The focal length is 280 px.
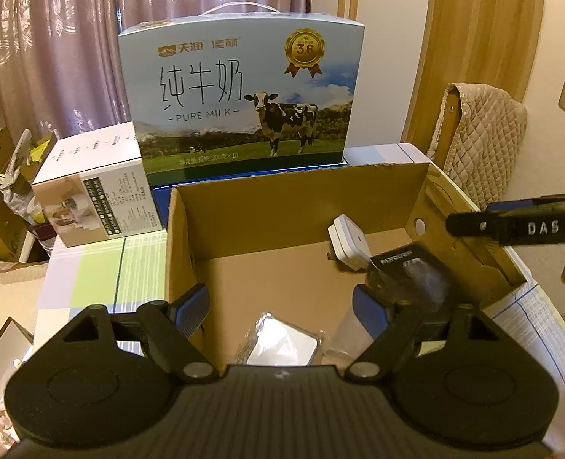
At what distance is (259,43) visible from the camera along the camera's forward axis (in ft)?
0.807

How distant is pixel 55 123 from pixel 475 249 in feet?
5.411

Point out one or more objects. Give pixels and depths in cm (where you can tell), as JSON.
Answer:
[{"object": "white plug adapter", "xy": [347, 241], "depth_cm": 34.0}, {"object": "silver foil packet", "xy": [282, 344], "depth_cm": 26.0}, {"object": "open cardboard box", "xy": [290, 192], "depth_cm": 31.9}, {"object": "clear plastic cup", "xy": [345, 332]}, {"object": "quilted chair", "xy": [480, 138], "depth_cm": 58.7}, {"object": "blue milk carton case", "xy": [240, 96], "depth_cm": 28.6}]

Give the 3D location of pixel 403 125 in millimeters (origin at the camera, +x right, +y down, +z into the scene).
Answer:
(300, -255, 622)

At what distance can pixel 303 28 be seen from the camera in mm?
243

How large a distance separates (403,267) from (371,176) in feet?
0.385

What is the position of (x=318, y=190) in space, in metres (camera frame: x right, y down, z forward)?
(0.042, -0.046, 0.328)

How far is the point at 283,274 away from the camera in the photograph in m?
0.361

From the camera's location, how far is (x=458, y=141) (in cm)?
57.9

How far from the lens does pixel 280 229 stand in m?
0.362

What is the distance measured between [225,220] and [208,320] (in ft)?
0.390

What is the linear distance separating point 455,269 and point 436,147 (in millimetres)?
437

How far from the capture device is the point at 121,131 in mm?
360

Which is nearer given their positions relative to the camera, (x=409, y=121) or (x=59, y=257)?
(x=59, y=257)

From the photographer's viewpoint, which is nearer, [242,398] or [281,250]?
[242,398]

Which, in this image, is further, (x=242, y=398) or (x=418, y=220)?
(x=418, y=220)

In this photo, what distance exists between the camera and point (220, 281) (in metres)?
0.350

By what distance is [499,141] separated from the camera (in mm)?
624
